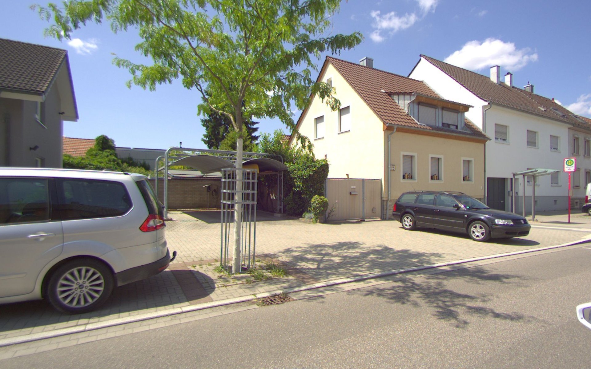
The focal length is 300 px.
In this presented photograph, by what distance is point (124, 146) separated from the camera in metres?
42.8

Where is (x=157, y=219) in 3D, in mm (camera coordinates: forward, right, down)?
(4353, -2012, 458)

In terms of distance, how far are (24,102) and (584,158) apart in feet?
140

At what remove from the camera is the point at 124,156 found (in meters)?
42.6

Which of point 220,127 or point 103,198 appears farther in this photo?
point 220,127

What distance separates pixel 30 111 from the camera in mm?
12452

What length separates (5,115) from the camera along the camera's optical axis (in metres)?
10.8

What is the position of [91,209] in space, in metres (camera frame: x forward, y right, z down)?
(3.77, -2.56, 0.27)

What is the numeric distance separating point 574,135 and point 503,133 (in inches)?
494

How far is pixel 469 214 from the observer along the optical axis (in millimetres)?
9576

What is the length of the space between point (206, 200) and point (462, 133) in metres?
16.4

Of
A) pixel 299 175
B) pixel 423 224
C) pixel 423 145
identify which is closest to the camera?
pixel 423 224

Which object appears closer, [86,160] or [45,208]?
[45,208]

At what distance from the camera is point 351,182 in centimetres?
1500

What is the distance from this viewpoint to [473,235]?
9.50 m

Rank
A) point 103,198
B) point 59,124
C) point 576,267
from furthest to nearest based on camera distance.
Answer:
point 59,124 → point 576,267 → point 103,198

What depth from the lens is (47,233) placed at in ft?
11.5

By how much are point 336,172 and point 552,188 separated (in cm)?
2060

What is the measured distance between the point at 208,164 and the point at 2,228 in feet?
41.3

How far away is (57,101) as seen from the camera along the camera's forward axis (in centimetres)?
1813

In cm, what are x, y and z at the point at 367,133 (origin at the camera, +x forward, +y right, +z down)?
(1671, 384, -283)

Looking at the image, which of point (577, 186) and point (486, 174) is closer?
point (486, 174)

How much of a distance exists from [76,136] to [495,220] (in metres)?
44.0
